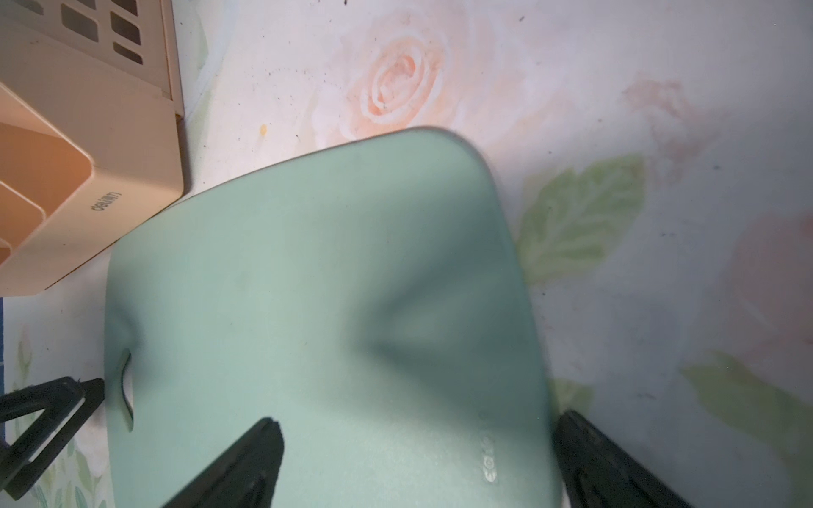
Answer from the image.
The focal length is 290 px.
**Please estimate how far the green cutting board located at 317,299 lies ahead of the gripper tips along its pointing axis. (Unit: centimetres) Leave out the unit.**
5.7

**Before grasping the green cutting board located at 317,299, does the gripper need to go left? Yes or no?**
Yes.

